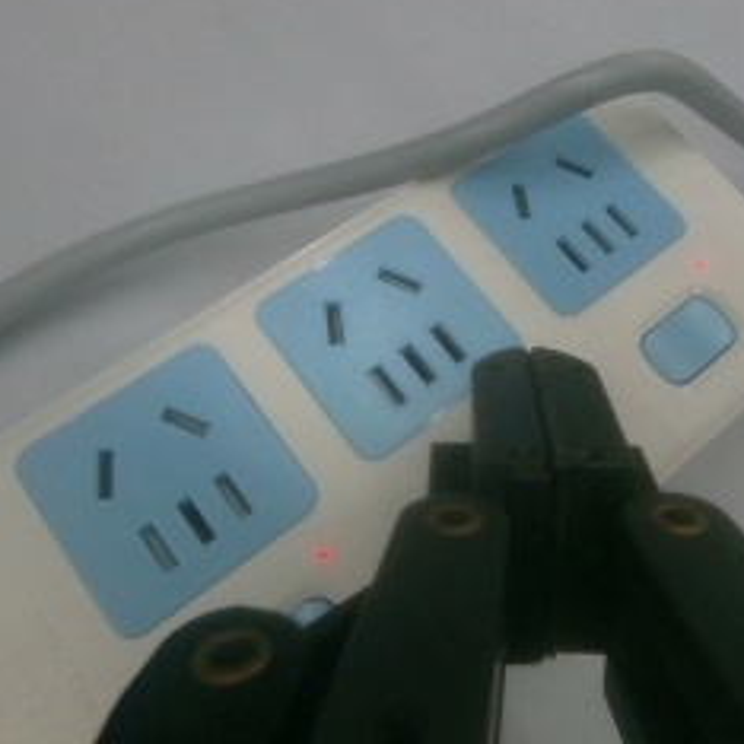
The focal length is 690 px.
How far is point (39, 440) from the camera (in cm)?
10.5
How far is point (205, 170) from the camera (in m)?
0.157
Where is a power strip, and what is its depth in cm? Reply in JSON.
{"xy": [621, 249], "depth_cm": 12.9}
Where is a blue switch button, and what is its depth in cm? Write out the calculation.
Position in the image: (685, 338)
Edge pixels: (670, 316), (708, 364)
Apparent span = √((708 − 670)² + (364 − 316)²) = 61 px
Actual span ≈ 1.1 cm
Depth = focal length × actual span ÷ apparent span = 690 × 1.1 ÷ 61 = 12.4 cm
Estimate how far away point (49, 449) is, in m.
0.105
